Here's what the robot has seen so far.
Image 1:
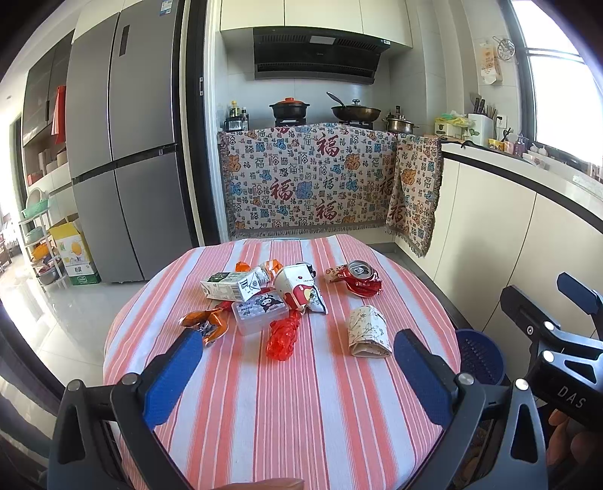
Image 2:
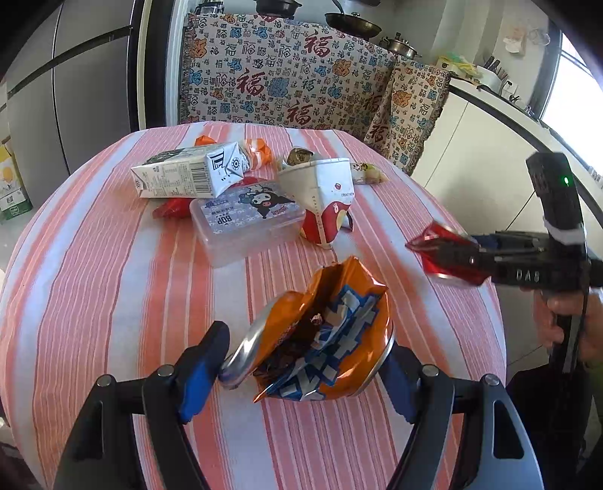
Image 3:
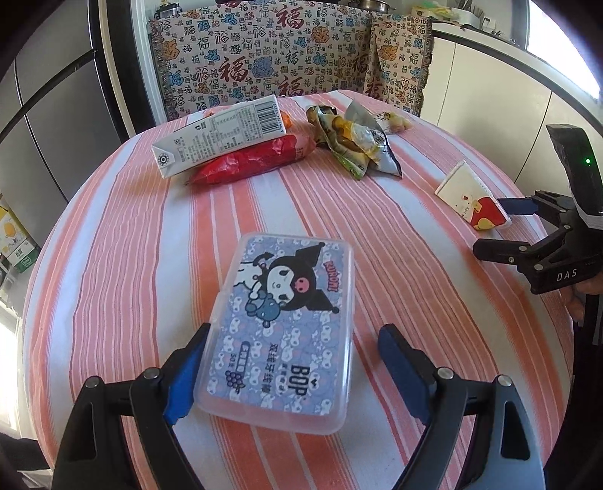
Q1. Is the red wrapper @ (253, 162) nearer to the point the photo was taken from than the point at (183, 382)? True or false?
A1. false

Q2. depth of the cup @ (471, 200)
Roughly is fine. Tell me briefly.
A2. Depth: 16 centimeters.

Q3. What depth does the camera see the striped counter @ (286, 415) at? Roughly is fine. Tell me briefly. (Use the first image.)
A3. Approximately 25 centimeters.

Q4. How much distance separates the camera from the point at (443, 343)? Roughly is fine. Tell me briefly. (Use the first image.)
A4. Roughly 33 centimeters from the viewpoint.

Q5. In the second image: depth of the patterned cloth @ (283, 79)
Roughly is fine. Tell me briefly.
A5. About 75 centimeters.

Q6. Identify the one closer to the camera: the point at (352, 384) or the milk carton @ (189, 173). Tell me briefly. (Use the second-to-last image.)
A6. The point at (352, 384), I think.

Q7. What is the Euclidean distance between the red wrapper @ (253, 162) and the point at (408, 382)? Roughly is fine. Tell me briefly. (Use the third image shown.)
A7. Best guess: 19 centimeters.

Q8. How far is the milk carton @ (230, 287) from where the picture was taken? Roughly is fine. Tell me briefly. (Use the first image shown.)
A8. That's 38 centimeters.

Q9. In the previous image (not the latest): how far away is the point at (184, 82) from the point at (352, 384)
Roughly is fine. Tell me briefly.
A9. Roughly 106 centimeters in a straight line.

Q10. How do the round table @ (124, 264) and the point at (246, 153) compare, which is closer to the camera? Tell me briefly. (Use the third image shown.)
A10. The round table @ (124, 264) is closer to the camera.

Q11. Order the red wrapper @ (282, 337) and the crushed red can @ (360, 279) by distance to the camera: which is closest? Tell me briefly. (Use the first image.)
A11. The nearer one is the red wrapper.

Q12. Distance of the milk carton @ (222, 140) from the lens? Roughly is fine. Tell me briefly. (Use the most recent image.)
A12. Its depth is about 17 centimeters.

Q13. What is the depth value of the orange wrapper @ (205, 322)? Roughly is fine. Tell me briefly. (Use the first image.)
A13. Depth: 33 centimeters.

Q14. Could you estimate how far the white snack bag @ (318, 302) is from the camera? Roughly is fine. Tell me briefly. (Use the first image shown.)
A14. Estimated at 41 centimeters.

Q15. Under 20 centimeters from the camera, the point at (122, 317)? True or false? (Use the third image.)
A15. true

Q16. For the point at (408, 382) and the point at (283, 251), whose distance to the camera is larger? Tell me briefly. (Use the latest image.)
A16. the point at (283, 251)

